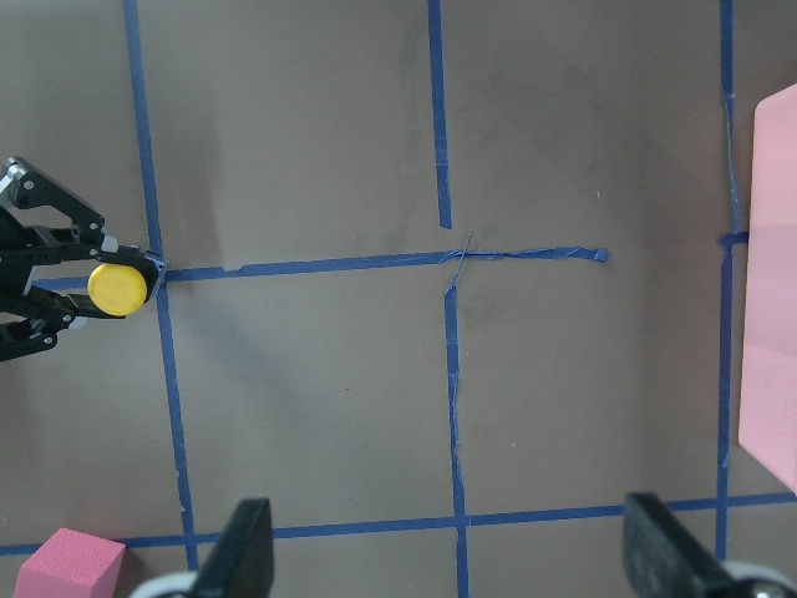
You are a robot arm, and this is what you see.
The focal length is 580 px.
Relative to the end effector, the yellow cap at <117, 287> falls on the left.
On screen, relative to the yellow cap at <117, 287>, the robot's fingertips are lower.
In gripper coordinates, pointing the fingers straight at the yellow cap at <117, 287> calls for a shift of 21.4 cm to the left and 4.1 cm up.
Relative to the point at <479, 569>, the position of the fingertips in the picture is higher.
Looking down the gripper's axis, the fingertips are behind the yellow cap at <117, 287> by 25.1 cm.
